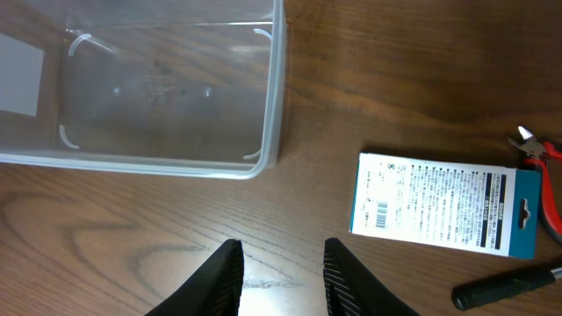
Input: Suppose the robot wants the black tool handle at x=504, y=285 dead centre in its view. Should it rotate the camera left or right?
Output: right
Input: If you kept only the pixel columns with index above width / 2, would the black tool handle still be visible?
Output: yes
